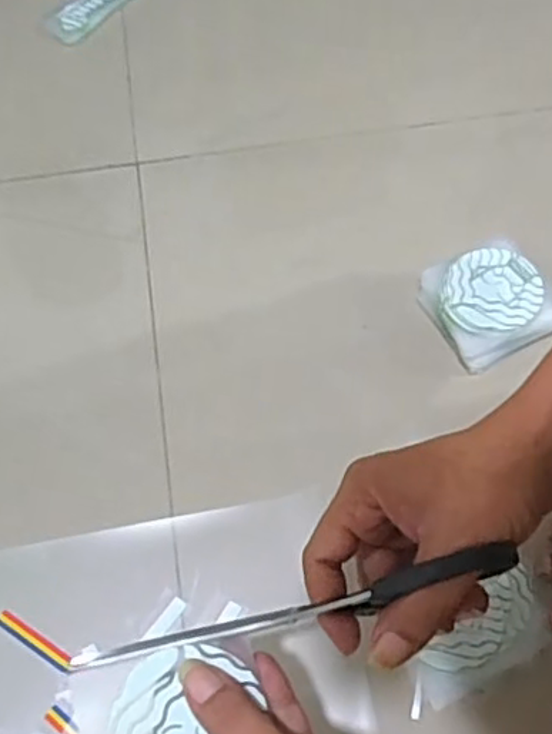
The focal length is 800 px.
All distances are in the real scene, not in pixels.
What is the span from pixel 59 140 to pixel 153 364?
0.228 meters

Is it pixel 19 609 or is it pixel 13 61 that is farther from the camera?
pixel 13 61

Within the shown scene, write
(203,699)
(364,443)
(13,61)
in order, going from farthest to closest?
(13,61) → (364,443) → (203,699)

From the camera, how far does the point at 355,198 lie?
658mm

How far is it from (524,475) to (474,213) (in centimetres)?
34.4

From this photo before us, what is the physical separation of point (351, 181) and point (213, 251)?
0.126 metres

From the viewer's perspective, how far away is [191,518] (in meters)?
0.538

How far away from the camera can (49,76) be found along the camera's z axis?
72.6cm

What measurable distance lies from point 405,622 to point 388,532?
0.051 m

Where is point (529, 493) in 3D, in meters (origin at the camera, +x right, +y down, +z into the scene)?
(0.115, 0.058, 0.360)

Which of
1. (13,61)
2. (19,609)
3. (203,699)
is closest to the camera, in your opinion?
(203,699)

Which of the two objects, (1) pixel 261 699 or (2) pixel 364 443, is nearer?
(1) pixel 261 699

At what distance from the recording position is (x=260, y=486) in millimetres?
552

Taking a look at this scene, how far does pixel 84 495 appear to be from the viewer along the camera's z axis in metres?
0.548

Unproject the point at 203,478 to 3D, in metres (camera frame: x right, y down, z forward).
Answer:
(-0.051, 0.079, 0.556)

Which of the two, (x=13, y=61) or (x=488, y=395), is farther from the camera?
(x=13, y=61)

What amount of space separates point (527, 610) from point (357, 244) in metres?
0.303

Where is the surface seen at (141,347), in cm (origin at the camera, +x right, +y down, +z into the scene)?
(-10.2, -1.3, 61.0)

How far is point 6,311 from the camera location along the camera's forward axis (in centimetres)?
62.8

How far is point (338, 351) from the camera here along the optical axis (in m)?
0.606

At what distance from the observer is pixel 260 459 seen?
56.7 cm

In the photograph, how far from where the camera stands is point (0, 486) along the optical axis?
55.1 centimetres

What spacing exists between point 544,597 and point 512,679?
0.056 metres
